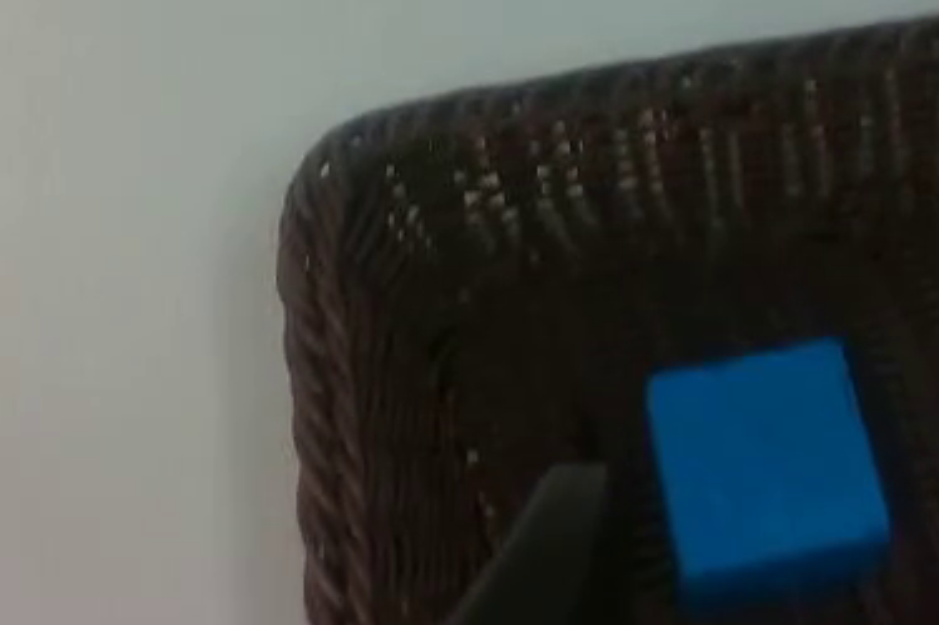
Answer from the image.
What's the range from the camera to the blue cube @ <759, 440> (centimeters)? Depth: 36.3 cm.
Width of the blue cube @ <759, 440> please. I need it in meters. That'd be about 0.049 m.
